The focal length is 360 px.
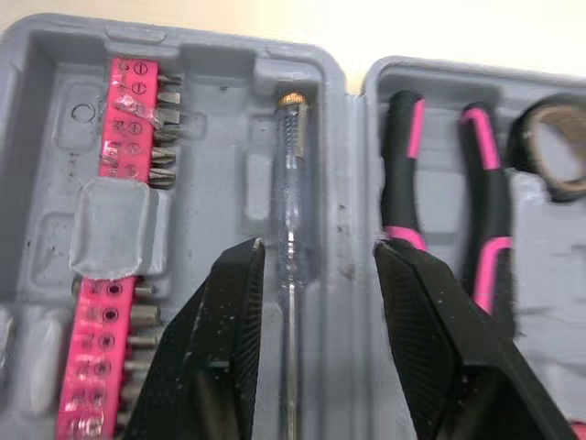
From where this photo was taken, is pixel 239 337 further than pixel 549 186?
No

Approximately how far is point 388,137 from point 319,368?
88 millimetres

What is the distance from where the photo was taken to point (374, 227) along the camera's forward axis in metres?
0.127

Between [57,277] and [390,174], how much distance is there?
12.1 centimetres

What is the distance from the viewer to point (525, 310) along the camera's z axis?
0.135 metres

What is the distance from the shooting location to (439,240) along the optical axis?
135mm

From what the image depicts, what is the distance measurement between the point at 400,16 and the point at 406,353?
15.3cm

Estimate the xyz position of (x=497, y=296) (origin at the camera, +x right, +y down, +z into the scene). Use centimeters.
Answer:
(7.4, 2.7, 12.9)

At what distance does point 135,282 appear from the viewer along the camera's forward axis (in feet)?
0.373

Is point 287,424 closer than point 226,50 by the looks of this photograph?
Yes

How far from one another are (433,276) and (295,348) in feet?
0.201

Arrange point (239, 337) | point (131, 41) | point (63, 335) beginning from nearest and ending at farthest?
1. point (239, 337)
2. point (63, 335)
3. point (131, 41)

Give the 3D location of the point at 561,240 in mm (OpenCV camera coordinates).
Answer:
(110, 8, 144)

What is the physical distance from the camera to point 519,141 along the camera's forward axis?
14.9cm

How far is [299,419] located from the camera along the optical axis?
0.112 m

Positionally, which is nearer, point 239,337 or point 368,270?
point 239,337

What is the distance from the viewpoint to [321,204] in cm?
12.4

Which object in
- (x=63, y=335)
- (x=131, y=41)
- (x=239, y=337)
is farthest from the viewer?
(x=131, y=41)

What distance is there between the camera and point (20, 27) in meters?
0.121

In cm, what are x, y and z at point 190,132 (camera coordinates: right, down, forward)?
(-3.7, -3.3, 13.2)

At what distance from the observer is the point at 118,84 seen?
0.412 ft

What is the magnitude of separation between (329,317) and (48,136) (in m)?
0.117

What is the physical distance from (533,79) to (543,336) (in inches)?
4.13
